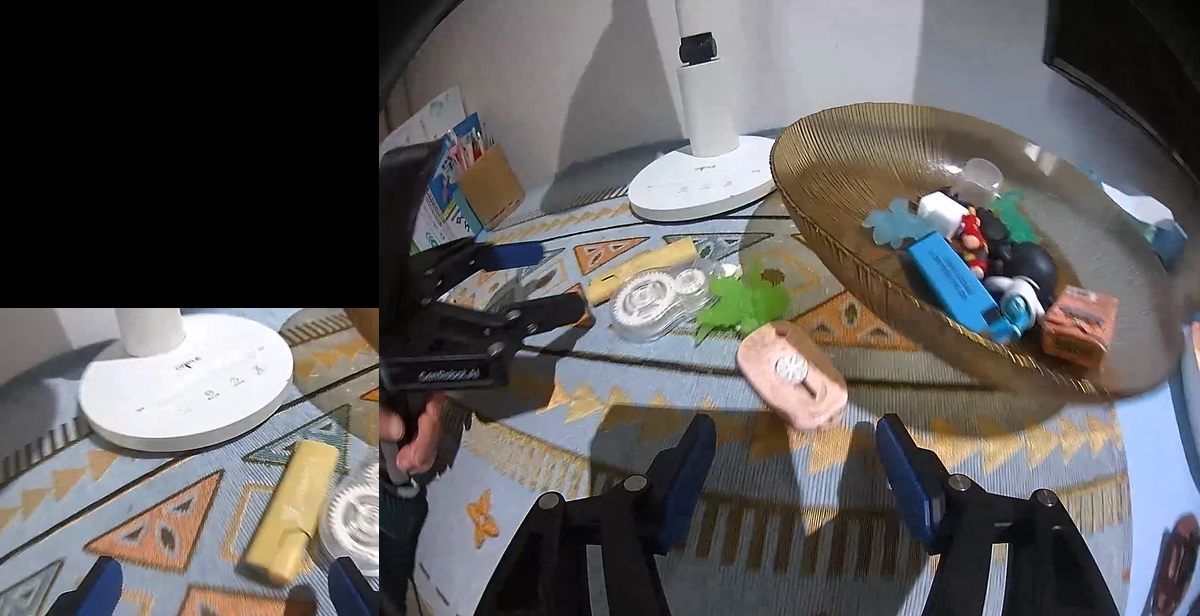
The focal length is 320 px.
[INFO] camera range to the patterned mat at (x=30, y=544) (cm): 16.6
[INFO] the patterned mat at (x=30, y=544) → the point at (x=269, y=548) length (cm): 13.4
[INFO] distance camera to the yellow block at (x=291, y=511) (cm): 13.9
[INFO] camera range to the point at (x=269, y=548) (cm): 13.0
